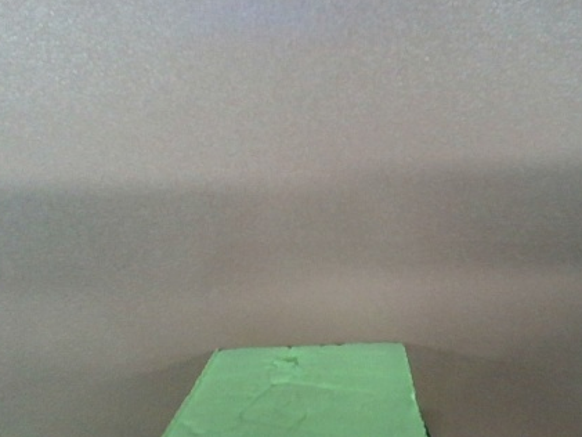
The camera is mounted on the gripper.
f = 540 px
Relative to the camera, the point at [46, 332] sits at a depth of 169 mm.
The point at [361, 260] appears at a camera distance of 154 mm.
The z-distance from the camera to the point at [561, 264] is 149 mm.
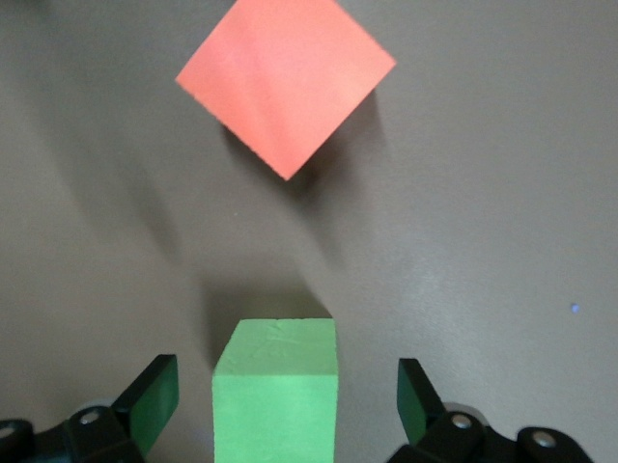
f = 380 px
Relative to the camera, the orange block at [287, 83] sits at a depth of 144 mm.
The green block at [277, 387] appears at a camera distance of 172 mm.
The z-distance from the camera to the point at [579, 376] is 234 mm.
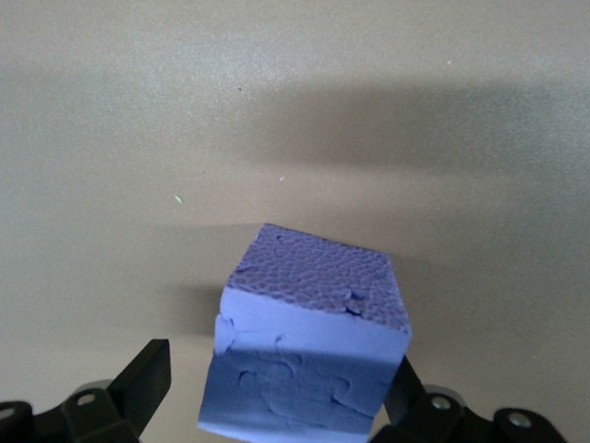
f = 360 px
Relative to the camera, the point at [254, 19] sits at a depth of 139 mm.
The point at [238, 322] appears at a camera distance of 113 mm.
The z-distance from the camera to the point at [300, 151] is 153 mm.
